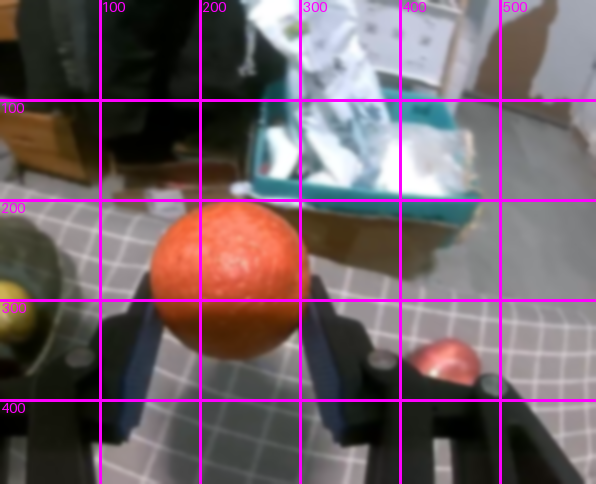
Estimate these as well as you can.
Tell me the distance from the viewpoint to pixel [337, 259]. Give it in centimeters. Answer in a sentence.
The camera is separated from pixel [337, 259] by 66.1 cm.
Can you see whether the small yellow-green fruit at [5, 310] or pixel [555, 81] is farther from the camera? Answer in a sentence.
Between the small yellow-green fruit at [5, 310] and pixel [555, 81], the one lying at greater depth is pixel [555, 81].
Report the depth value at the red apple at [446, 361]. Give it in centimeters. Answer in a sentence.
Relative to the camera, the red apple at [446, 361] sits at a depth of 31.5 cm.
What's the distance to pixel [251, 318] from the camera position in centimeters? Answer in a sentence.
The depth at pixel [251, 318] is 9.6 cm.
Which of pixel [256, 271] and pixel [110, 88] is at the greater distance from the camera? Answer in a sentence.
When pixel [256, 271] and pixel [110, 88] are compared by camera distance, the farther is pixel [110, 88].
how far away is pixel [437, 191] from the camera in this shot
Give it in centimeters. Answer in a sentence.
Pixel [437, 191] has a depth from the camera of 57.4 cm.
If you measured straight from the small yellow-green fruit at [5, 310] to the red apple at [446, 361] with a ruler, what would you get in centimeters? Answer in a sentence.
Measured point to point, the small yellow-green fruit at [5, 310] and the red apple at [446, 361] are 39.3 cm apart.
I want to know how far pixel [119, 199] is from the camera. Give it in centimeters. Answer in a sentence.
Looking through the camera, pixel [119, 199] is about 73.3 cm away.
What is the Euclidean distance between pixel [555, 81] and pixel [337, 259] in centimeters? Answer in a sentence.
The segment joining pixel [555, 81] and pixel [337, 259] has a length of 153.5 cm.
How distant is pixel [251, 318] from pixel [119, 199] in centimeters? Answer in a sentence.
The distance separating pixel [119, 199] and pixel [251, 318] is roughly 73.4 cm.
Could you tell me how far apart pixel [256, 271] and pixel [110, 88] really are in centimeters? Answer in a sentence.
Going straight from pixel [256, 271] to pixel [110, 88] covers 57.4 cm.
